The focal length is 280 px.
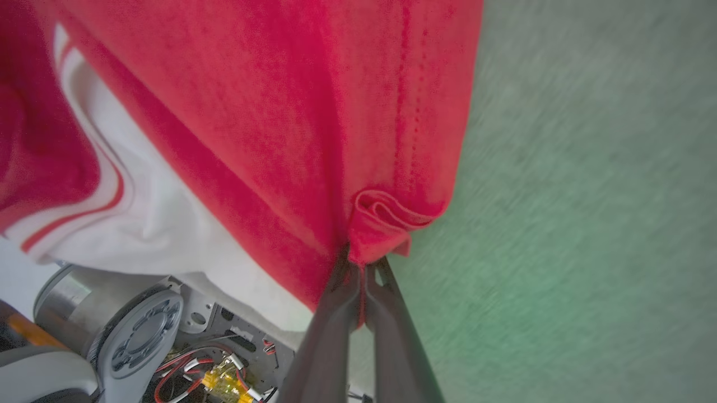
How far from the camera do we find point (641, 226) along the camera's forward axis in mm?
86

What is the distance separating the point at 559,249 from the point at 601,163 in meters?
0.033

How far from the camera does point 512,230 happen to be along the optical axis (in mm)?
97

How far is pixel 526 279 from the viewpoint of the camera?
10.3cm

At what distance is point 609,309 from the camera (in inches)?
3.92

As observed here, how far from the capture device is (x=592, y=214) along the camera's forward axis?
0.088 metres

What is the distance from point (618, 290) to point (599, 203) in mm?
38

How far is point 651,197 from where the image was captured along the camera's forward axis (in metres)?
0.081

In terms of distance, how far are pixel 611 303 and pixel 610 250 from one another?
2.4 centimetres

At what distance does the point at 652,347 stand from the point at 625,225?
0.192 ft

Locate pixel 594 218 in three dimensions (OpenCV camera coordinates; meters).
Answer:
(0.078, 0.006, 0.089)

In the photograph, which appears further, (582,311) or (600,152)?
(582,311)

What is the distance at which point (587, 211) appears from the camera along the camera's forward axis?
88mm

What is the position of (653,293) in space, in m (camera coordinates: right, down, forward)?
(0.106, 0.034, 0.093)

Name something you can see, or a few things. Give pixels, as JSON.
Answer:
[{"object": "hem", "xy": [387, 218]}]

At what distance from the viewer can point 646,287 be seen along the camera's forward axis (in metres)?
0.093
